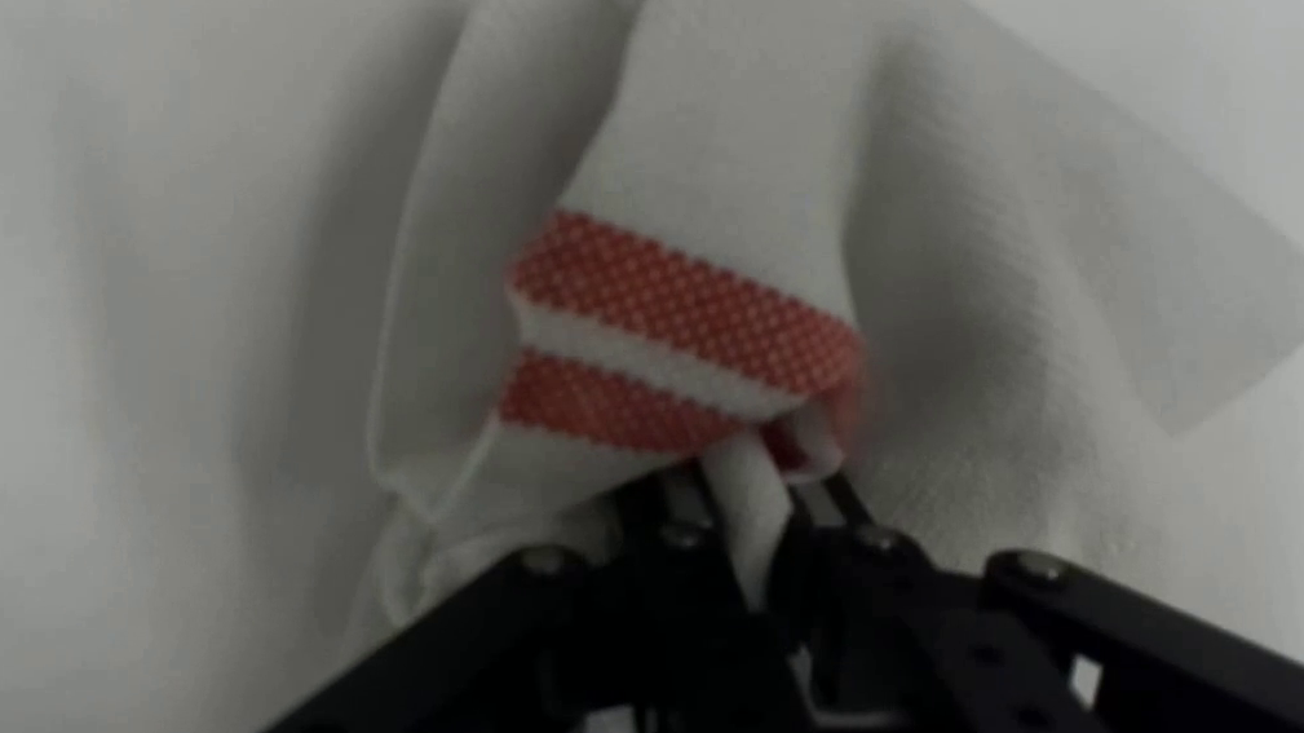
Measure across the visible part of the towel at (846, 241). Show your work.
Physical size ≈ 14.2 cm
Edge pixels: (389, 291), (1233, 199)
Apparent size = √((1233 − 389)² + (291 − 199)²) = 849 px
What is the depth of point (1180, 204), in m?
0.160
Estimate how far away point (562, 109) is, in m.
0.148
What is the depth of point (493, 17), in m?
0.146
